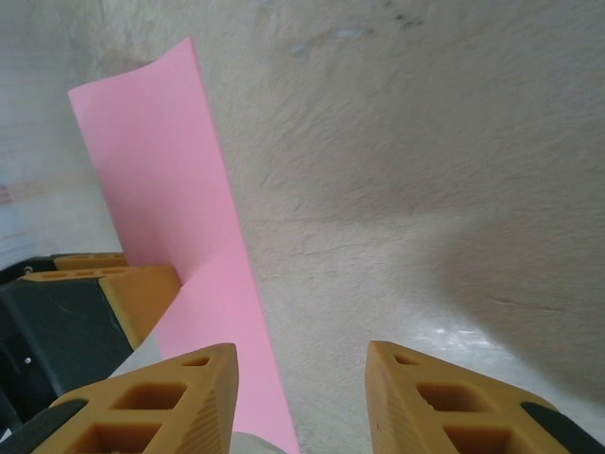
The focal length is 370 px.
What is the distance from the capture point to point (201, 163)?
0.16 metres

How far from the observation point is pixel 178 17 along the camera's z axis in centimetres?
14.0

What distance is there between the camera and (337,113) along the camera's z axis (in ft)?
0.34

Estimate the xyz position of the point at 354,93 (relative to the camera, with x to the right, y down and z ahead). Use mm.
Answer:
(14, -35, 98)

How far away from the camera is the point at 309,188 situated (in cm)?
12.0

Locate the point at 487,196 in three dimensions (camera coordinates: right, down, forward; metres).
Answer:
(0.041, -0.006, 0.082)

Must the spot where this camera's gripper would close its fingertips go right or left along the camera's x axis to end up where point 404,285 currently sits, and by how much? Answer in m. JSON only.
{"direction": "right", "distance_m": 0.029}

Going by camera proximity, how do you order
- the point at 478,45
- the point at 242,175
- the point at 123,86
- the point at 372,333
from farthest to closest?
1. the point at 123,86
2. the point at 242,175
3. the point at 372,333
4. the point at 478,45

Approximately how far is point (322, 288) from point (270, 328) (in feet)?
0.15

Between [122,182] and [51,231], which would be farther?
[51,231]

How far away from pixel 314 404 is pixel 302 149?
0.357 feet

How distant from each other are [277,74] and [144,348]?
28.8 cm

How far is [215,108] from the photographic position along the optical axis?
5.58 inches

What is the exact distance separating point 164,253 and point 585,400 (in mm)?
191

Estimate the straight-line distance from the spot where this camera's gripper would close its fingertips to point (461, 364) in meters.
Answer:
0.04

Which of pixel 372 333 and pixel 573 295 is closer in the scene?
pixel 573 295

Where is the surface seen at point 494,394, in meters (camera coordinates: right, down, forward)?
(0.035, 0.030, 0.066)

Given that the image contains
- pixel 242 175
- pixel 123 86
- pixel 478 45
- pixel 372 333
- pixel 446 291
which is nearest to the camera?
pixel 478 45

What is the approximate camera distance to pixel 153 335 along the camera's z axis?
0.958ft

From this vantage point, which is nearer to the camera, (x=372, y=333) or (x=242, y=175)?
(x=372, y=333)

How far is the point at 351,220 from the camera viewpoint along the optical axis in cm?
11.2

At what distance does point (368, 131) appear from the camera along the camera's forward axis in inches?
3.88

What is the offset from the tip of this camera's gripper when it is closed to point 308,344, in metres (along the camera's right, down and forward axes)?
(0.003, 0.014, 0.054)

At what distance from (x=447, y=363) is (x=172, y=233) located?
16.1 centimetres

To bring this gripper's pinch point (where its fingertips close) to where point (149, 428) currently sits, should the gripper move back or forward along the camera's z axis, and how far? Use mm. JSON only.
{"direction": "back", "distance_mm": 35}

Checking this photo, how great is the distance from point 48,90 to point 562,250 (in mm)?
339

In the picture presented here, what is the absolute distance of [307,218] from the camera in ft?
0.41
